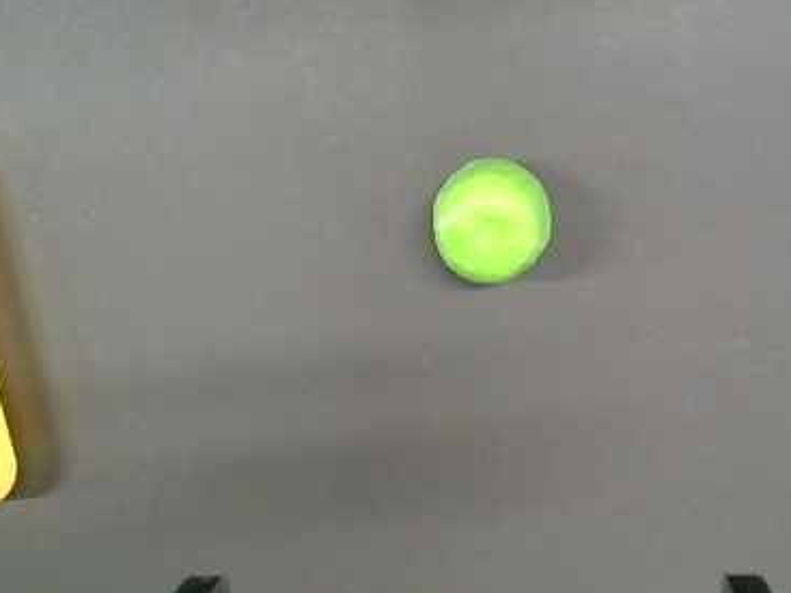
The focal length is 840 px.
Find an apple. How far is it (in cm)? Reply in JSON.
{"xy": [492, 223], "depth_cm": 48.0}
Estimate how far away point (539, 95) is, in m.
0.54
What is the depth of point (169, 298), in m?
0.58
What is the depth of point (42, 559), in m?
0.64
